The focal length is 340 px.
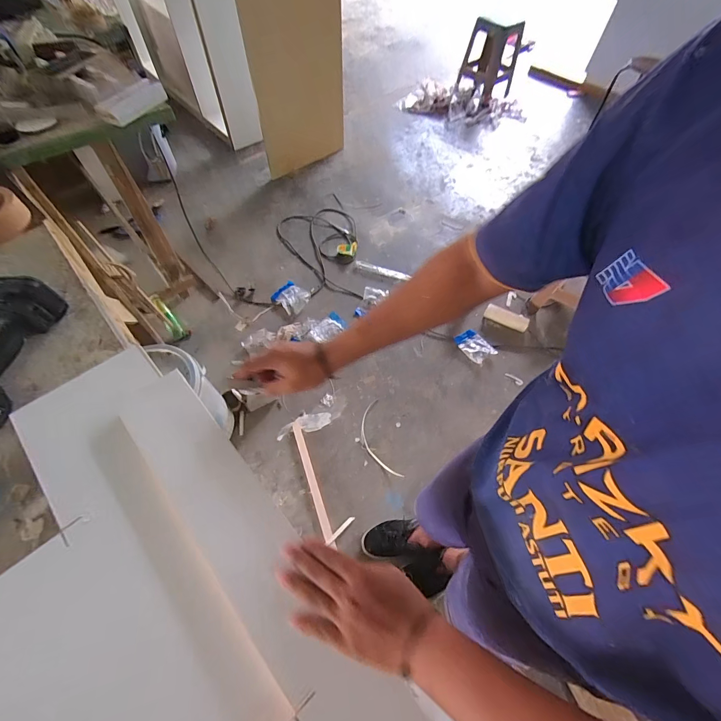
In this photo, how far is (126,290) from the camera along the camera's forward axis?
122.3 cm

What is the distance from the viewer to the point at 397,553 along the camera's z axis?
1119mm

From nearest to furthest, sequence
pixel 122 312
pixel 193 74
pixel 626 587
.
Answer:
pixel 626 587 < pixel 122 312 < pixel 193 74

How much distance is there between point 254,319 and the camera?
64.16 inches

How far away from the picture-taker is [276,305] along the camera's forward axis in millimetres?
1679

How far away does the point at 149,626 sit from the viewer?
37.1 cm

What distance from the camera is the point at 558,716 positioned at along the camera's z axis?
0.798 ft

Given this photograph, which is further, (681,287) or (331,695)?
(331,695)

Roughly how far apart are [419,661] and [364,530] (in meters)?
0.919

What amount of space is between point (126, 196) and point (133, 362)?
3.603 ft

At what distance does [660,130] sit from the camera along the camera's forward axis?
202 millimetres

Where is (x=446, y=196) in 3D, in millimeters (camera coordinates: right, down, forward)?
(558, -1063, 2230)

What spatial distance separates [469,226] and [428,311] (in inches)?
74.77

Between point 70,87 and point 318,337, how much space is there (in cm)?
107.6

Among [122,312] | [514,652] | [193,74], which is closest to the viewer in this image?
[514,652]

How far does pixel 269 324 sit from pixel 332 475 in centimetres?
74.4

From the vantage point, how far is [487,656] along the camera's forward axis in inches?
11.44

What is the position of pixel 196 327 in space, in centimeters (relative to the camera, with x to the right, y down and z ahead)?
(-73.6, -14.7, 154.3)

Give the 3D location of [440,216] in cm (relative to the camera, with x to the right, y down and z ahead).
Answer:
(49.2, -88.7, 213.0)

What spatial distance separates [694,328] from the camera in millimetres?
171

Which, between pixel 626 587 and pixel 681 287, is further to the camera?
pixel 626 587

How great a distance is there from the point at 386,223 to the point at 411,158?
71.8 centimetres

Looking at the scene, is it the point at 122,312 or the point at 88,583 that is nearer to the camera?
the point at 88,583
